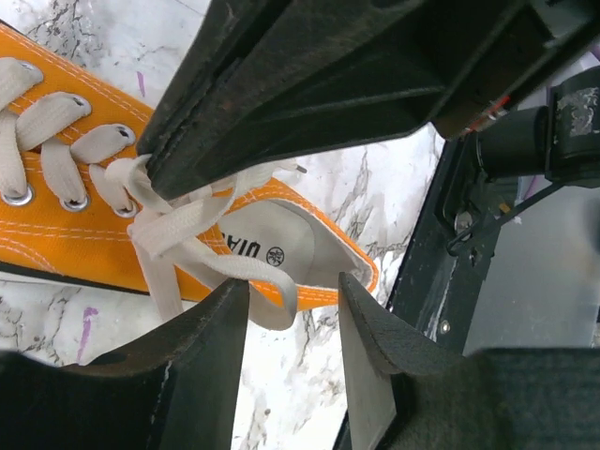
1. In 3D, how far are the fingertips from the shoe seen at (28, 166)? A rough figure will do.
The fingertips are 0.10 metres from the shoe seen at (28, 166).
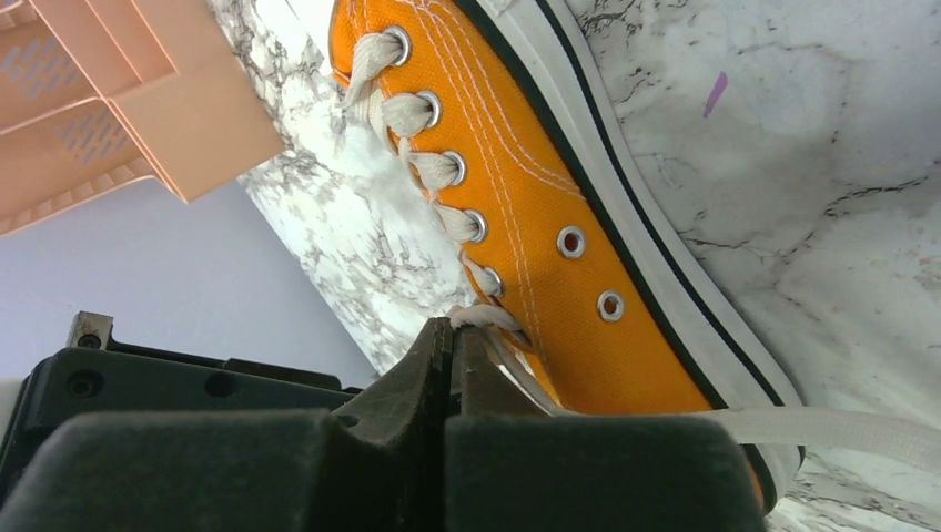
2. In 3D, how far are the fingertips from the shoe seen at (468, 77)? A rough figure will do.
The fingertips are 0.07 metres from the shoe seen at (468, 77).
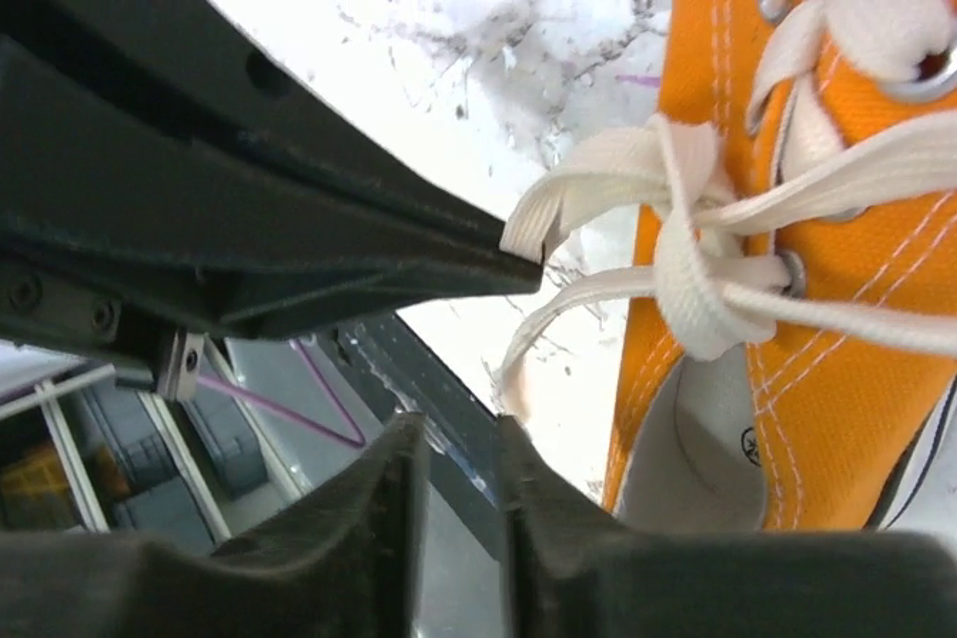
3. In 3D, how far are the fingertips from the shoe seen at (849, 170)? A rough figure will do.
The fingertips are 0.10 metres from the shoe seen at (849, 170).
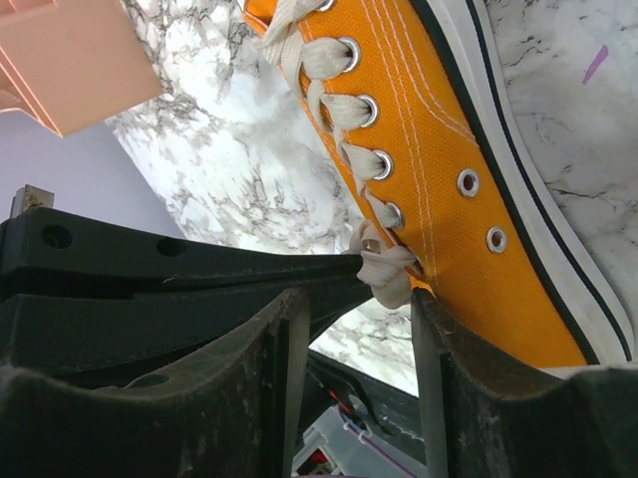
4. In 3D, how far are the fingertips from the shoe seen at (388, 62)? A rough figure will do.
The fingertips are 0.08 metres from the shoe seen at (388, 62).
